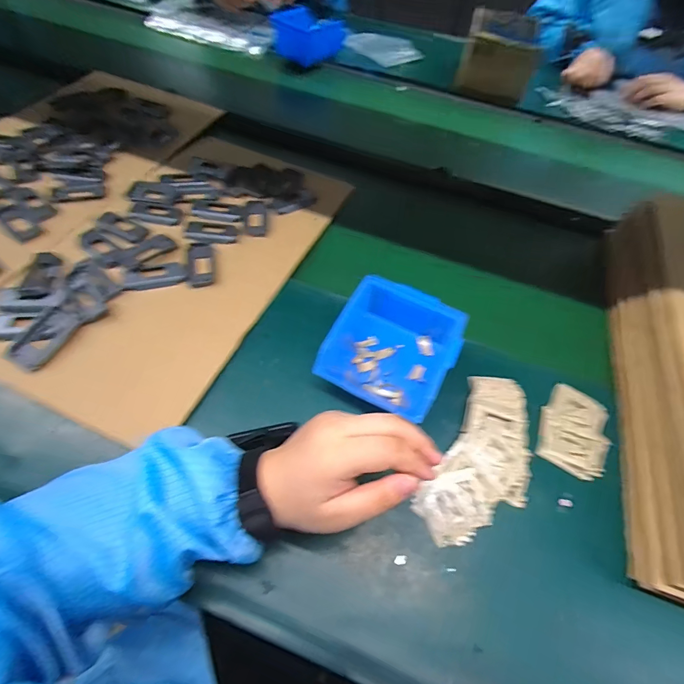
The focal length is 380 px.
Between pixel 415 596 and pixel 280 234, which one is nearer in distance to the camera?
pixel 415 596

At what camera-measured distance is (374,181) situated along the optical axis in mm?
671

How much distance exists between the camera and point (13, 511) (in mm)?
300

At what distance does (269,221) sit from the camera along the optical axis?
55.2 cm

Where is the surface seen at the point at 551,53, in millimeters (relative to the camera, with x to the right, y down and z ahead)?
(531, -730, 962)

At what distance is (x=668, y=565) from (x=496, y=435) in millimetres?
169

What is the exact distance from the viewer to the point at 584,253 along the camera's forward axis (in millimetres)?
675

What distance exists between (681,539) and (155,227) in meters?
0.65

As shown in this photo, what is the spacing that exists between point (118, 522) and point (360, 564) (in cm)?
20.5

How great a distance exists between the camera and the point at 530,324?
1.786 feet

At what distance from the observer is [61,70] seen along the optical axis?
876mm

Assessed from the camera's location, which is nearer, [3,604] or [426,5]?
[3,604]

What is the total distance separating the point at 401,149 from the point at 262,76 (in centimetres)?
45.2

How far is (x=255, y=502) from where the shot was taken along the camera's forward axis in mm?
288

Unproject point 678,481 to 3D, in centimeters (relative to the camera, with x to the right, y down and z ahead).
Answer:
(30.6, 12.6, 34.6)

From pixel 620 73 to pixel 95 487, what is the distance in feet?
4.31

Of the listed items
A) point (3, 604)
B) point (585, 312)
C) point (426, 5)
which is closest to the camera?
point (3, 604)

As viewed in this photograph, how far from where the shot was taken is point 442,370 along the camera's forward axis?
1.242ft

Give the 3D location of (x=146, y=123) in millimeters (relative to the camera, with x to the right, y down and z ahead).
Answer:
(-328, -366, 638)

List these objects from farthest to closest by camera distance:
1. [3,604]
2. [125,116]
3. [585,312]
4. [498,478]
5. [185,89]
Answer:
[185,89]
[125,116]
[585,312]
[498,478]
[3,604]

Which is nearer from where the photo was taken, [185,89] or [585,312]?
[585,312]

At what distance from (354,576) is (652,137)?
1022mm

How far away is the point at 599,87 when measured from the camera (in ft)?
2.96
